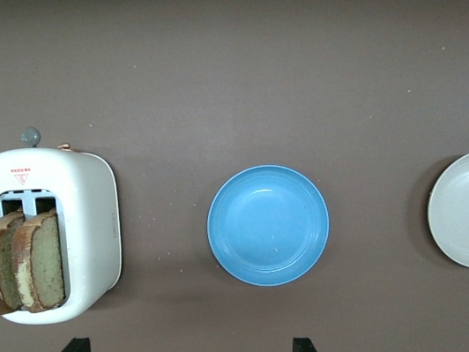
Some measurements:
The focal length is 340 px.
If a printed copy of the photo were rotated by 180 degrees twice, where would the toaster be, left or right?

left

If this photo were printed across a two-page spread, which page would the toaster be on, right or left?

left

